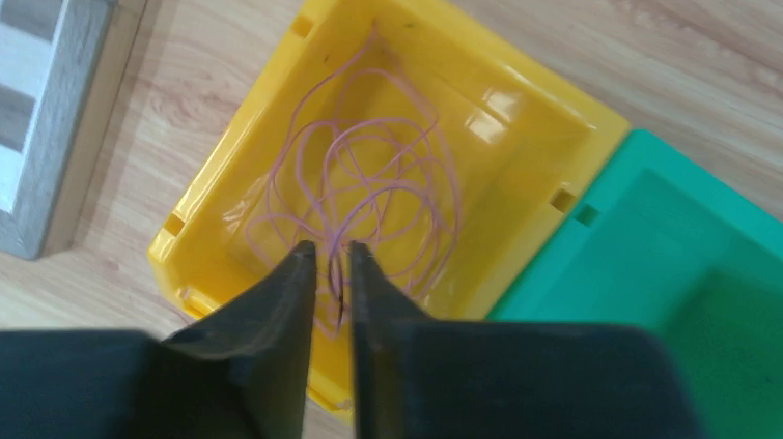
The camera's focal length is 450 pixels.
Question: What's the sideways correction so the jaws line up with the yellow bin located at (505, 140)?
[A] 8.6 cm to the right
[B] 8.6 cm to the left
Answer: A

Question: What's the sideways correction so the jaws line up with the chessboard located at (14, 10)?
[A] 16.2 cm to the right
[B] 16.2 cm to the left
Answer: B

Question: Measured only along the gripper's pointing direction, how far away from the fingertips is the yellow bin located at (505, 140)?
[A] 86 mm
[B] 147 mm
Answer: A

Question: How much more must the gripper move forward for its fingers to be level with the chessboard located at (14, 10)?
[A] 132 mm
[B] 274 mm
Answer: A

